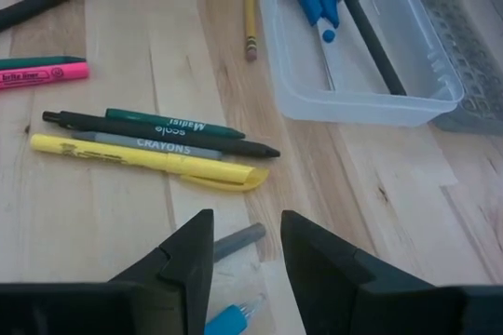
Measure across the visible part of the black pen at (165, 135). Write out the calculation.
True span ~ 14.5 cm
Edge pixels: (42, 116), (279, 153)
Span in the image = sqrt((279 - 42)**2 + (153 - 116)**2) = 240 px
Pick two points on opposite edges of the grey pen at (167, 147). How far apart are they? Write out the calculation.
True span ~ 8.8 cm
Edge pixels: (73, 133), (221, 156)
Span in the image = sqrt((221 - 73)**2 + (156 - 133)**2) = 150 px
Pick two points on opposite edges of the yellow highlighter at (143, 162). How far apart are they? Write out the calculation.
True span ~ 13.3 cm
Edge pixels: (31, 144), (261, 182)
Span in the image = sqrt((261 - 31)**2 + (182 - 144)**2) = 233 px
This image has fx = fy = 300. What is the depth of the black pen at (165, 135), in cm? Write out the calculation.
Distance = focal length * true span / span in the image = 300 * 14.5 / 240 = 18.1 cm
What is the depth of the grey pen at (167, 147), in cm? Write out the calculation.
Distance = focal length * true span / span in the image = 300 * 8.8 / 150 = 17.6 cm
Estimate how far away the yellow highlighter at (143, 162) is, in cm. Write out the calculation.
Distance = focal length * true span / span in the image = 300 * 13.3 / 233 = 17.1 cm
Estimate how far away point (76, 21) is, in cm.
21.7
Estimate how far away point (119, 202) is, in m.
0.169
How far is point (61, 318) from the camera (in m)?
0.036
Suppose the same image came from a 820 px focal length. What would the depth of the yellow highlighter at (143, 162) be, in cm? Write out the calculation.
Distance = focal length * true span / span in the image = 820 * 13.3 / 233 = 46.8 cm
